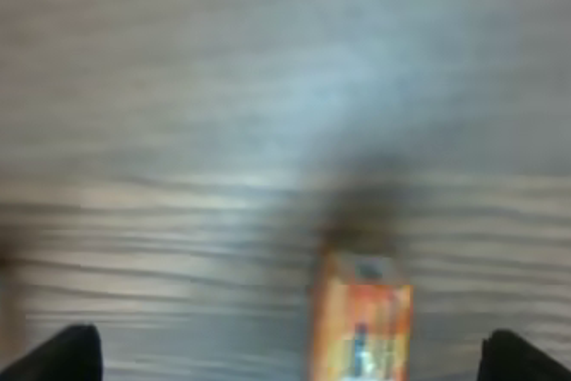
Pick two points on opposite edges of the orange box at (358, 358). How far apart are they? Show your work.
Actual span ≈ 2.6 cm
Endpoints: (312, 356), (405, 361)
Apparent span = √((405 - 312)² + (361 - 356)²) = 93 px
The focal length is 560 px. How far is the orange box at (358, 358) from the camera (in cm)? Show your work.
Depth = focal length × actual span / apparent span = 560 × 2.6 / 93 = 15.7 cm
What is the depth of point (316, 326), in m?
0.178
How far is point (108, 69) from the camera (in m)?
0.212
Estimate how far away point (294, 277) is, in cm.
20.6
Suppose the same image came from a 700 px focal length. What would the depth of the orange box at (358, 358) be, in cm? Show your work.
Depth = focal length × actual span / apparent span = 700 × 2.6 / 93 = 19.6 cm
